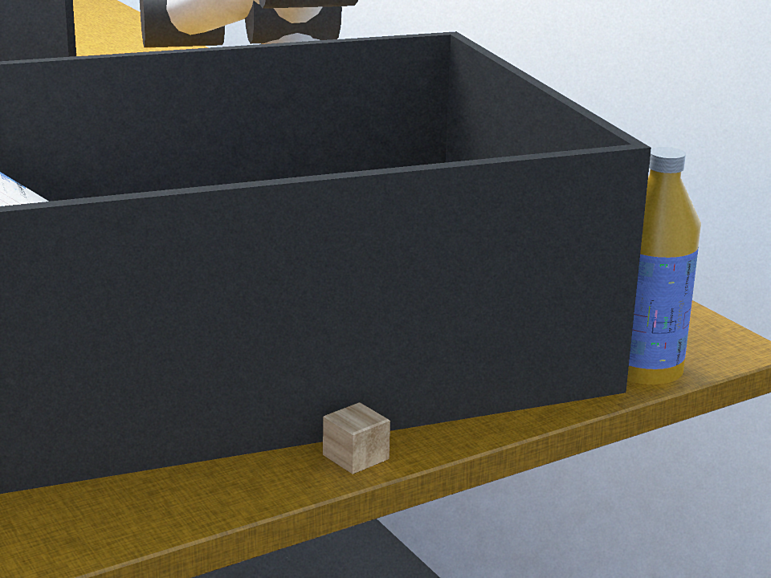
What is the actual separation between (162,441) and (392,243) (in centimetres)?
23.0

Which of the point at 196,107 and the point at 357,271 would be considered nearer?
the point at 357,271

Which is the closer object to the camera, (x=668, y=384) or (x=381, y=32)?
(x=668, y=384)

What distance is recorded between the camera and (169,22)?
1.85 meters

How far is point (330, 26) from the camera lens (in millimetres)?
1688

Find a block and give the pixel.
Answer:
(356,437)

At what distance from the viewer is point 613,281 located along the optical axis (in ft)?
3.80

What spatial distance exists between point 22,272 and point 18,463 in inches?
5.96

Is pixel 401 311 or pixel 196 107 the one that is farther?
pixel 196 107

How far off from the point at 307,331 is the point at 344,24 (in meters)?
1.32

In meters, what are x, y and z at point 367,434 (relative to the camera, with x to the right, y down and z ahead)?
(-0.014, 0.111, 1.070)

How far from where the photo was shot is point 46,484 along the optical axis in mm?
1050

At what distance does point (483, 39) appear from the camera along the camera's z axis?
1.98 m

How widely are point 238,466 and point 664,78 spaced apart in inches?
33.07

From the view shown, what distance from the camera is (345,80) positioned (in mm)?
1428

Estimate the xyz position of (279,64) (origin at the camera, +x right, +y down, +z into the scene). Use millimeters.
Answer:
(-105, -222, 1397)

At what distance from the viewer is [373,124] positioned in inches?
57.39

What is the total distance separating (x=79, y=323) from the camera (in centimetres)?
100.9
